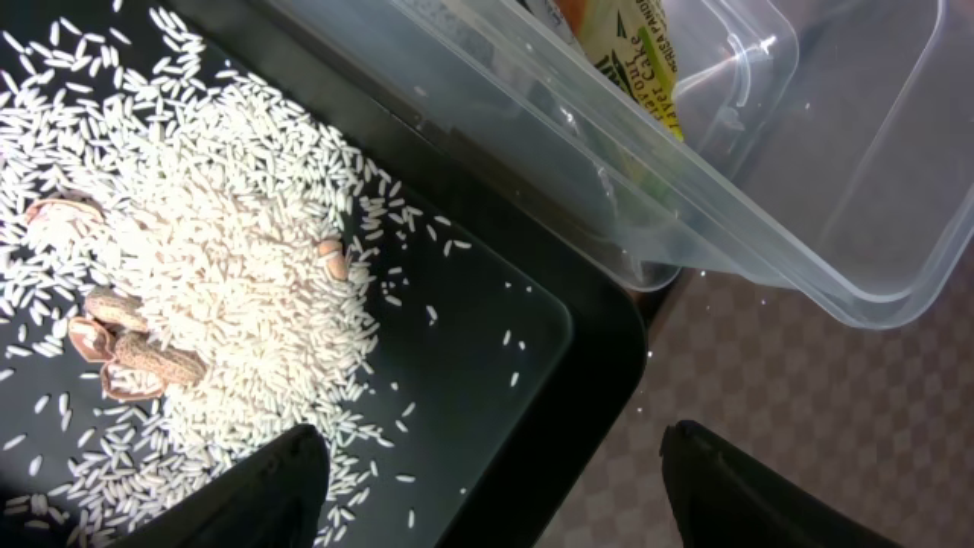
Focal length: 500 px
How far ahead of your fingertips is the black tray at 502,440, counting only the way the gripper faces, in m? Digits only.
0.082

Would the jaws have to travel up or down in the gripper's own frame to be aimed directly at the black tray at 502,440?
down

